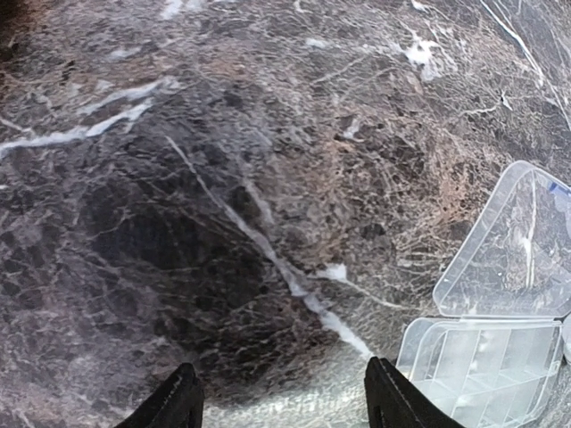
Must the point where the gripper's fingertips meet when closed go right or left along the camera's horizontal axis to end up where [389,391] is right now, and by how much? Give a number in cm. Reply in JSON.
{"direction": "right", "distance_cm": 2.8}

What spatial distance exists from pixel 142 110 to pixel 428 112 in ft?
0.395

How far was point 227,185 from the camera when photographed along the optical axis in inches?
4.13

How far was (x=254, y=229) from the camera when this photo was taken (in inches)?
4.18

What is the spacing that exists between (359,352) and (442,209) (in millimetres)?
71

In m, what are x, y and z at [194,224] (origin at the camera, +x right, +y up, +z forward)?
(-0.029, -0.003, 0.102)

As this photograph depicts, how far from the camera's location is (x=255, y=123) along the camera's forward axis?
0.108m

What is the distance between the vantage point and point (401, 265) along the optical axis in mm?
116

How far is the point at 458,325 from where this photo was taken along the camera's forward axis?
121 millimetres

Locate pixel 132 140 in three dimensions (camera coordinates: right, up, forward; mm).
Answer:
(-52, 27, 99)

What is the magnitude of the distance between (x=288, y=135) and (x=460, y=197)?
0.084 meters

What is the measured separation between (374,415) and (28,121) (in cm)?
15.8

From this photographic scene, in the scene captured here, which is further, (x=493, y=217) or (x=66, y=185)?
(x=493, y=217)

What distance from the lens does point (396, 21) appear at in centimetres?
12.3

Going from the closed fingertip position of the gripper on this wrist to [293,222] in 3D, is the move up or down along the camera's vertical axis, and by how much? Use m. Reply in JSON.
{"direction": "up", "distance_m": 0.051}

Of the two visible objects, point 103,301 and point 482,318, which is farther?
point 482,318

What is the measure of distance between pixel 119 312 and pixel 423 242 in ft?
0.401

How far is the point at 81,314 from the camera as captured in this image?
0.093m

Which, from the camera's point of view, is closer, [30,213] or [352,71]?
[30,213]

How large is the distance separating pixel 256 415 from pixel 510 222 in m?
0.155

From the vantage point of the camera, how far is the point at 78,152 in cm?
9.5

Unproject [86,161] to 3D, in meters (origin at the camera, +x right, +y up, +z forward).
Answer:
(-0.070, 0.019, 0.095)

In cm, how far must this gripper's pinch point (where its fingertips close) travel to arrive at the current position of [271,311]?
2.4

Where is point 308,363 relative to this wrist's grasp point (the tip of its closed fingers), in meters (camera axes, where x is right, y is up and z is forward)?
(0.009, -0.003, 0.015)

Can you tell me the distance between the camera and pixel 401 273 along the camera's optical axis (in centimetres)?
11.6
